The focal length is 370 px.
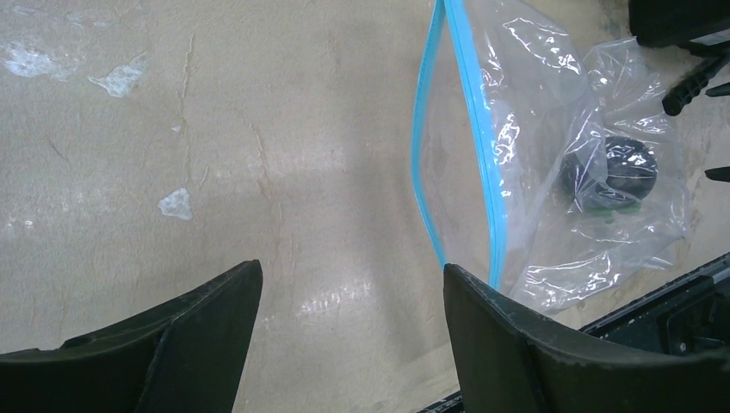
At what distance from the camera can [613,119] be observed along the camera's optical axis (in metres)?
0.298

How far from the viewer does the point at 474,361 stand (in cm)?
10.3

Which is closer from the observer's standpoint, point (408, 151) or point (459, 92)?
point (408, 151)

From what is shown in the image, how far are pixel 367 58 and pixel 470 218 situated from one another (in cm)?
14.3

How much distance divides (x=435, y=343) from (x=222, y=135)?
20.8 cm

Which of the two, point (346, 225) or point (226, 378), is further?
point (346, 225)

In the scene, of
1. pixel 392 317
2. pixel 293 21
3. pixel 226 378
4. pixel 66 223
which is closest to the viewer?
pixel 226 378

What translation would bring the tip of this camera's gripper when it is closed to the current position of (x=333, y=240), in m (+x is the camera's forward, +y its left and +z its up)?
(0.095, 0.016, 0.003)

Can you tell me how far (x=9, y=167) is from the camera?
0.172 meters

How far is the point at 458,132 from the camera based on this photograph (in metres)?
0.287

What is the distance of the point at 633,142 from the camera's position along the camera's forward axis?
29.6 centimetres

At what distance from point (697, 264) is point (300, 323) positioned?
49.7cm

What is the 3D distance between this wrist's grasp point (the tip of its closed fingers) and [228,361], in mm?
55

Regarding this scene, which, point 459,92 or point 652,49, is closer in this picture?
point 459,92

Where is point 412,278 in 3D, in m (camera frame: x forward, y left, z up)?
(0.270, -0.031, -0.051)

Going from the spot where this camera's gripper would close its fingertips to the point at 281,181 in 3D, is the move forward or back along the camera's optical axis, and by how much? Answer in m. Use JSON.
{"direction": "forward", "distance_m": 0.080}

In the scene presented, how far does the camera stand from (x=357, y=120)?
250 millimetres

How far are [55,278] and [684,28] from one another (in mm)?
530

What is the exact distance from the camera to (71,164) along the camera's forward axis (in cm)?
18.2

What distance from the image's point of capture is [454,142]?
0.286 metres

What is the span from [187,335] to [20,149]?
0.161 meters

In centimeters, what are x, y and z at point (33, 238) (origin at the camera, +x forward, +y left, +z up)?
(17.6, 16.1, -1.5)

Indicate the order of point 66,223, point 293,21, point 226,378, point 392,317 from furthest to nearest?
point 392,317, point 293,21, point 66,223, point 226,378

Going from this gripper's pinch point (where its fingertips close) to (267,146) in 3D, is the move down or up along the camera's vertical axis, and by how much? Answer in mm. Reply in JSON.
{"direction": "up", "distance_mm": 62}

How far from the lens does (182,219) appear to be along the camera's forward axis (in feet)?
0.669

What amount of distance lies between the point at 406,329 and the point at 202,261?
0.481ft

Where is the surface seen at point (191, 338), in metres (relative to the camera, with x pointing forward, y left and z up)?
(0.089, 0.043, -0.031)
